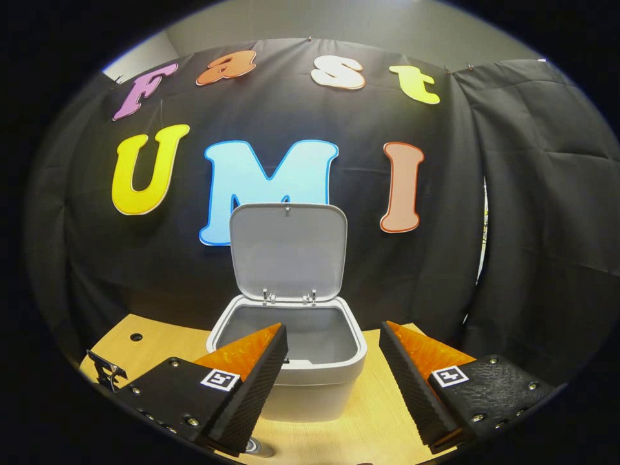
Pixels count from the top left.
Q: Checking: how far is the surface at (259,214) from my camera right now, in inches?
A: 13.0 in
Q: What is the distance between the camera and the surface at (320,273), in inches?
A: 14.2 in
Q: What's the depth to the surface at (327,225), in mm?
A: 337 mm
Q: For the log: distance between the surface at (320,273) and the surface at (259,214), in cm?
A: 15.6 cm
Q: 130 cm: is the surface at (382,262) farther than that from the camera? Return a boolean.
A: false
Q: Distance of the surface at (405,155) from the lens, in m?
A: 0.562 m
